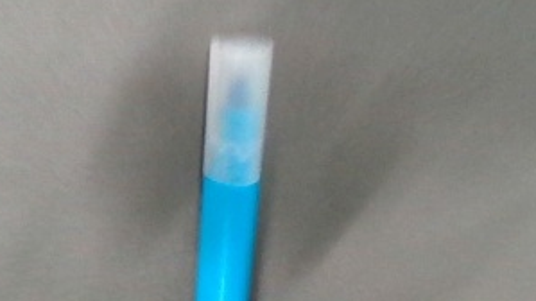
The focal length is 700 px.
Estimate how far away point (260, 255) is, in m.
0.203
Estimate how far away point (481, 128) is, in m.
0.198
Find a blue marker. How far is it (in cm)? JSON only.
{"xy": [237, 65], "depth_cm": 16.1}
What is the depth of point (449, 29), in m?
0.184
